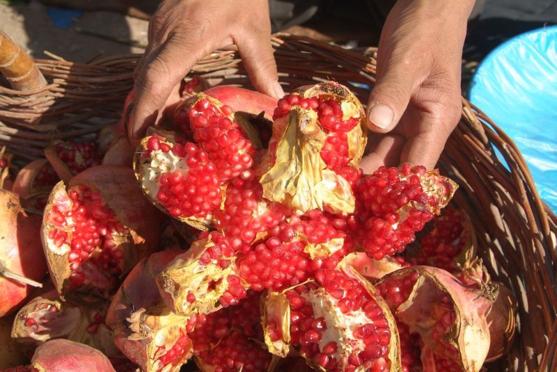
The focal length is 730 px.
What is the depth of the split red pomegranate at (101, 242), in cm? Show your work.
Edges: (101, 165), (101, 300)
True size ≈ 10.3 cm
Apparent size = 300 - 165 = 135 px
Depth = focal length · true size / apparent size = 730 · 10.3 / 135 = 55.7 cm
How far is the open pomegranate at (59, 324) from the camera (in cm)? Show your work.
Edges: (11, 336), (120, 351)
True size ≈ 8.2 cm
Apparent size = √((120 - 11)² + (351 - 336)²) = 110 px
Depth = focal length · true size / apparent size = 730 · 8.2 / 110 = 54.4 cm
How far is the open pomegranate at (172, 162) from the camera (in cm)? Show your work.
Edges: (153, 127), (194, 228)
True size ≈ 7.5 cm
Apparent size = √((194 - 153)² + (228 - 127)²) = 109 px
Depth = focal length · true size / apparent size = 730 · 7.5 / 109 = 50.2 cm
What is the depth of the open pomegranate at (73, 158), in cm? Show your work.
Edges: (52, 168), (96, 143)
True size ≈ 4.5 cm
Apparent size = √((96 - 52)² + (168 - 143)²) = 51 px
Depth = focal length · true size / apparent size = 730 · 4.5 / 51 = 64.4 cm
